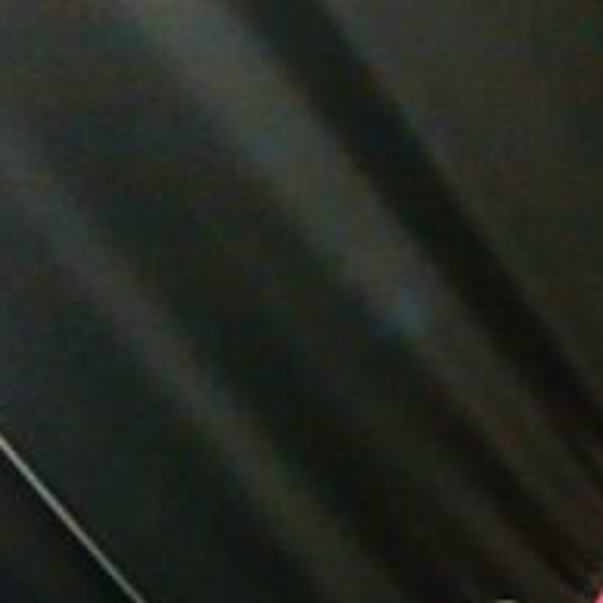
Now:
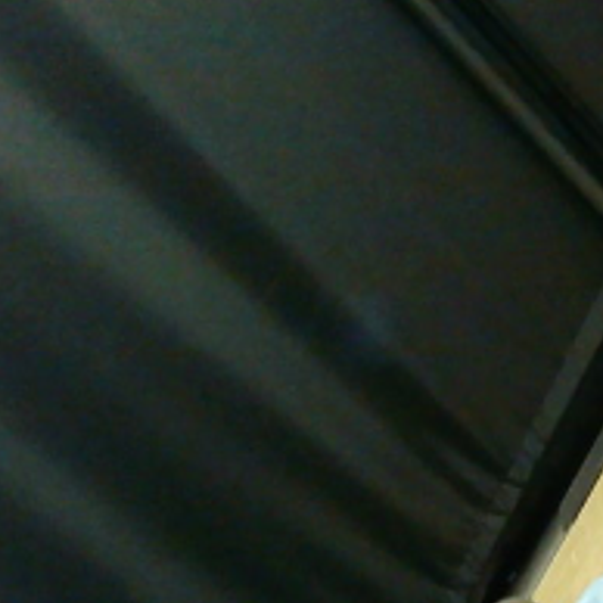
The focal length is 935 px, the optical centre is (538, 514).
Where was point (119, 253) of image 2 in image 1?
[320, 190]
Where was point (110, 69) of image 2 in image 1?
[347, 0]
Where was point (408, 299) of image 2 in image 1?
[597, 287]
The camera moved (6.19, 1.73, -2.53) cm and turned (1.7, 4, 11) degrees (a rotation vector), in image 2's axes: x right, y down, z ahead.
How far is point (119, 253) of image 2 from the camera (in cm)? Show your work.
In image 1: (320, 190)
Lens distortion: small
Without the rotation = (320, 190) rotated by (-1.7, -4, -11) degrees = (196, 268)
Parallax in x = 196 − 119 = 77 px
Pixels from centre = 196 − 538 = -342 px
Depth = (focal length × move right − pixels from centre × move ahead) / parallax = (935 × 6.19 − (-342) × (-2.53)) / 77 = (5787.65 − 865.26) / 77 = 4922.39 / 77 = 63.9 cm
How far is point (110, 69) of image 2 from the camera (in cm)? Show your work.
In image 1: (347, 0)
Lens distortion: too large to triangulate
Depth by eye ≈ 62.5 cm
